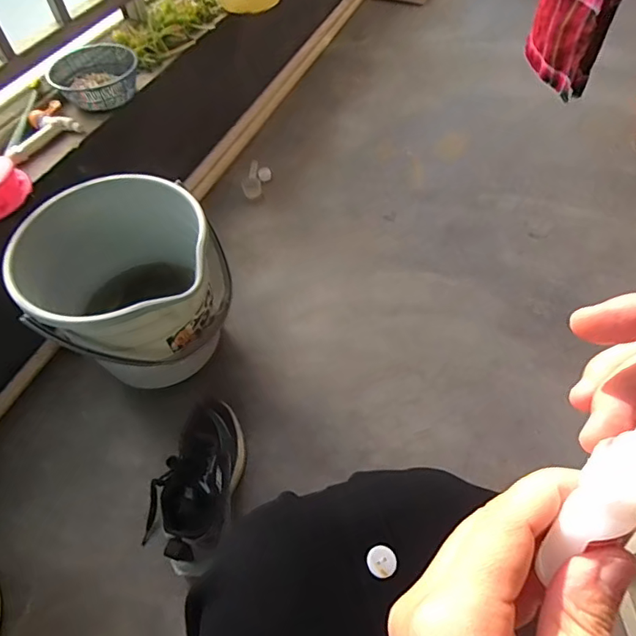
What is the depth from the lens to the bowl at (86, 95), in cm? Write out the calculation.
Edges: (45, 74), (138, 74)
Actual span parallel to the image plane ≈ 18.5 cm
Apparent span = 138 - 45 = 93 px
Focal length ≈ 480 px
Distance = focal length · actual span / apparent span = 480 · 18.5 / 93 = 95.5 cm
